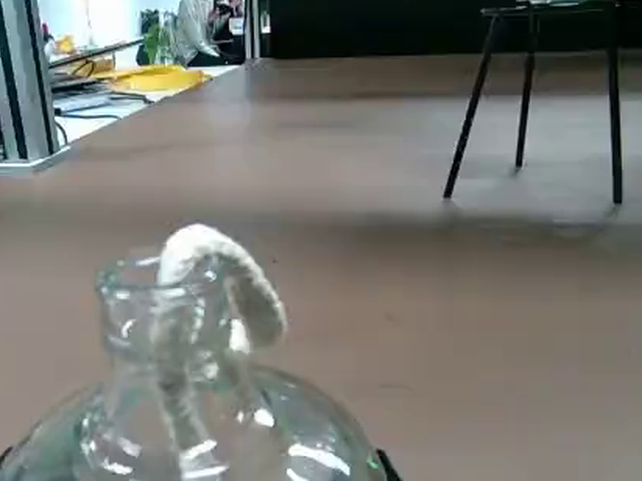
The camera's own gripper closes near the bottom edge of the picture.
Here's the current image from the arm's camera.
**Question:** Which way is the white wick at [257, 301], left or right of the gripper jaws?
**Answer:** right

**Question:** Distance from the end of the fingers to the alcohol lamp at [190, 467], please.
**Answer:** ~2.1 in

